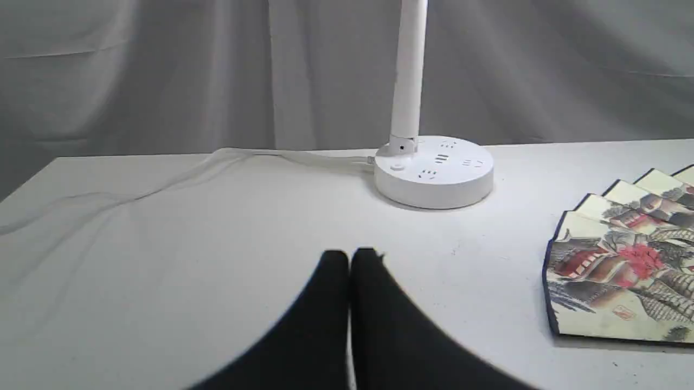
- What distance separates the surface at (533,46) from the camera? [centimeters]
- About 144.4 centimeters
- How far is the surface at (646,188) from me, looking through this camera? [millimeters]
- About 559 millimeters
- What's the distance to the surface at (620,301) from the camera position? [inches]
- About 15.6 inches
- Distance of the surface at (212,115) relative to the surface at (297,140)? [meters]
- About 0.264 meters
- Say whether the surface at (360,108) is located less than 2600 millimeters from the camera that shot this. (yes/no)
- Yes
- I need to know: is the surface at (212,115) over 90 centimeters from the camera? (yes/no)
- Yes
